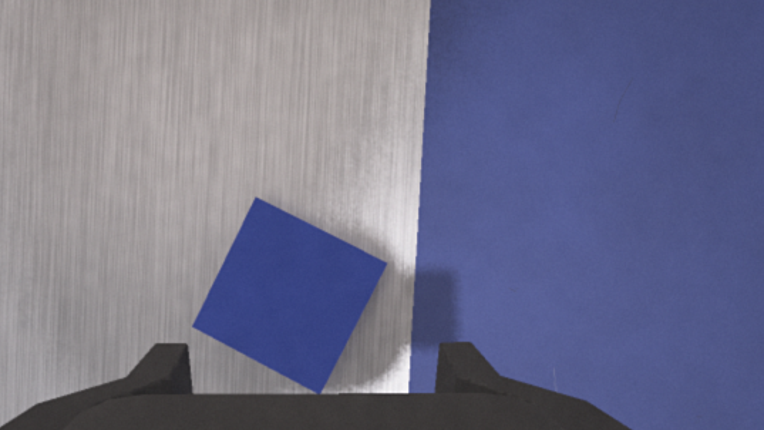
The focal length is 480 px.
What's the spacing between the jaw tips and the tile in cm? Reply in plain English.
That's about 5.2 cm.
Which way is the spot at pixel (650, 345) from the gripper, left or right? Reply in plain English.
Right, that's it.
How close are the fingertips to the spot at pixel (672, 27), distance-wise in cm? Reply in plain English.
Around 18.4 cm, I'd say.
5 cm forward along the gripper axis — would that still leave it short of the spot at pixel (650, 345)? (Y/N)
N.
